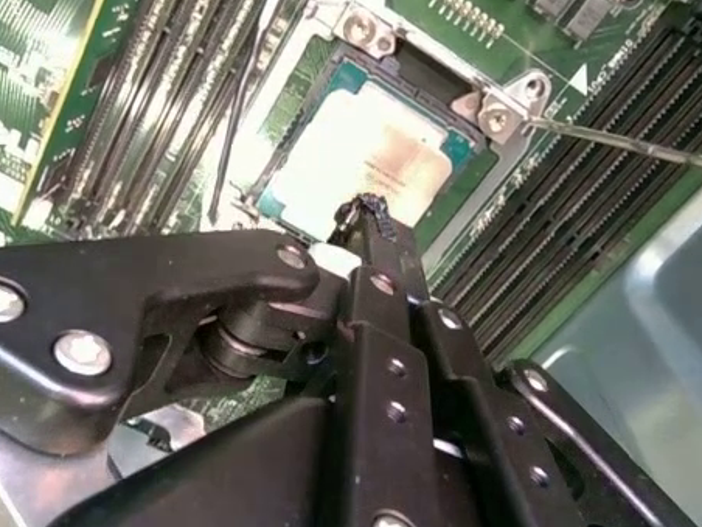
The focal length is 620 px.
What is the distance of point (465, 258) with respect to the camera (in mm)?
206

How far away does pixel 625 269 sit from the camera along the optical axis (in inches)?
8.15

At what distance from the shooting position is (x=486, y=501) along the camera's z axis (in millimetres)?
86

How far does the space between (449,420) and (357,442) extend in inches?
1.36

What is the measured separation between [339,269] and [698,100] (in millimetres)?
118

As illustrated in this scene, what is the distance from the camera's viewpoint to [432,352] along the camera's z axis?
4.65 inches

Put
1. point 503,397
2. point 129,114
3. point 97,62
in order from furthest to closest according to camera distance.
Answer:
point 129,114 → point 97,62 → point 503,397

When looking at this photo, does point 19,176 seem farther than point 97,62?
Yes

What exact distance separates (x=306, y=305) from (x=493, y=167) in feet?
0.327

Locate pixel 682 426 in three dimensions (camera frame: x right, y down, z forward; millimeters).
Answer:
(86, 42, 159)

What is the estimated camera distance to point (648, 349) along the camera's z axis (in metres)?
0.184

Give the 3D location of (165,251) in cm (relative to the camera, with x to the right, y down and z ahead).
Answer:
(-3.0, -0.2, 9.8)

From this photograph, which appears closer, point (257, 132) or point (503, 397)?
point (503, 397)

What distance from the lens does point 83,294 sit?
0.079 m

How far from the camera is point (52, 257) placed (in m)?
0.082

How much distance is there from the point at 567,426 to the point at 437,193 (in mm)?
95

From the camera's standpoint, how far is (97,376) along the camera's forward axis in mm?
68
